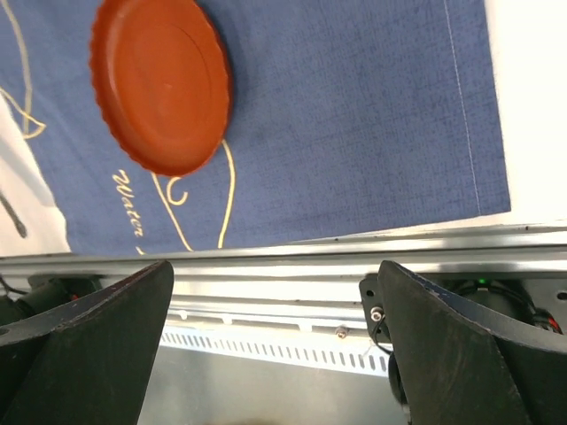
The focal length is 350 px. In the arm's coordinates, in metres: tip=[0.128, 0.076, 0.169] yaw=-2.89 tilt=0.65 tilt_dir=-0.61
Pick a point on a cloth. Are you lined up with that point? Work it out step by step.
Cloth: at (365, 127)
Where the gripper would land if lowered straight down: (364, 173)
Gap right in the image ~ -0.003 m
Gap up in the image ~ 0.036 m
Image right, in the arm's axes = (cos(yaw), sin(yaw)) = (cos(-2.89), sin(-2.89)) = (-0.969, -0.249)
Image up, in the arm's axes = (-sin(yaw), cos(yaw)) = (0.249, -0.969)
Move = gap right * image right + gap up * image up = -0.003 * (-0.969, -0.249) + 0.036 * (0.249, -0.969) = (0.012, -0.034) m
Target = tip + move = (0.128, 0.076) + (0.012, -0.034) = (0.140, 0.042) m
Length of the move = sqrt(0.012**2 + (-0.034)**2) = 0.036 m
Lined up (within 0.02 m)? 0.036 >= 0.02, so no
